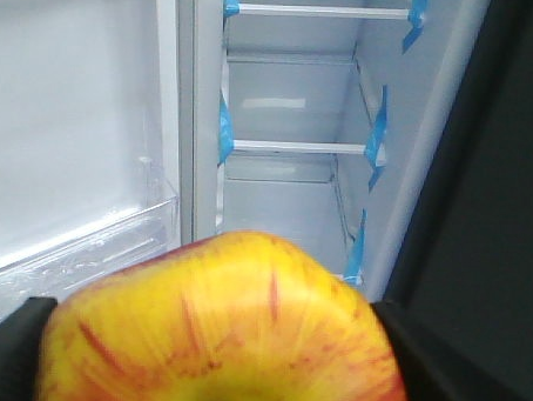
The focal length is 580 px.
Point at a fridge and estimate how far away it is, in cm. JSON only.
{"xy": [74, 106], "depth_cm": 65.9}
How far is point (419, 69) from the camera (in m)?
0.882
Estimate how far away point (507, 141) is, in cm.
77.5
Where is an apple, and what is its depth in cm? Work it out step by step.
Position in the image: (218, 368)
Endpoints: (40, 364), (396, 364)
Size in the image = 396 - 40 = 356 px
Real size ≈ 5.9 cm
Distance = focal length * real size / size in the image = 580 * 5.9 / 356 = 9.6 cm
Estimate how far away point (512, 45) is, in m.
0.699
